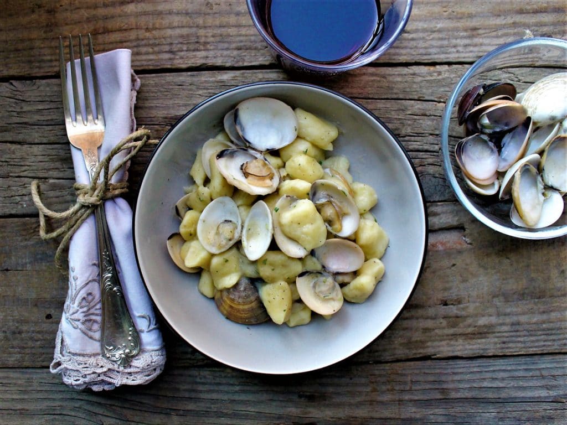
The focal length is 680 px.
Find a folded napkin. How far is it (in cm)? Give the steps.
Location: (84, 256)
Opposite edges: (101, 389), (113, 52)
Apparent size = √((113 - 101)² + (389 - 52)²) = 337 px
Real size ≈ 21.1 cm
Distance = focal length · real size / apparent size = 680 · 21.1 / 337 = 42.6 cm
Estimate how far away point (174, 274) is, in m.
0.423
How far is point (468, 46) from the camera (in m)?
0.448
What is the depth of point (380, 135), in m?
0.416
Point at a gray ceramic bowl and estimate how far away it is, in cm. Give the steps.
Location: (269, 336)
Opposite edges: (145, 281), (422, 193)
Apparent size = √((422 - 145)² + (281 - 193)²) = 291 px
Real size ≈ 18.0 cm
Distance = focal length · real size / apparent size = 680 · 18.0 / 291 = 42.1 cm
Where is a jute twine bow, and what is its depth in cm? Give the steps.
Location: (88, 194)
Opposite edges: (44, 239), (149, 131)
Apparent size = √((149 - 44)² + (239 - 131)²) = 151 px
Real size ≈ 9.3 cm
Distance = focal length · real size / apparent size = 680 · 9.3 / 151 = 41.9 cm
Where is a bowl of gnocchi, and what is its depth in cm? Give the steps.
Location: (281, 227)
Opposite edges: (135, 206), (426, 249)
Apparent size = √((426 - 135)² + (249 - 206)²) = 294 px
Real size ≈ 18.0 cm
Distance = focal length · real size / apparent size = 680 · 18.0 / 294 = 41.6 cm
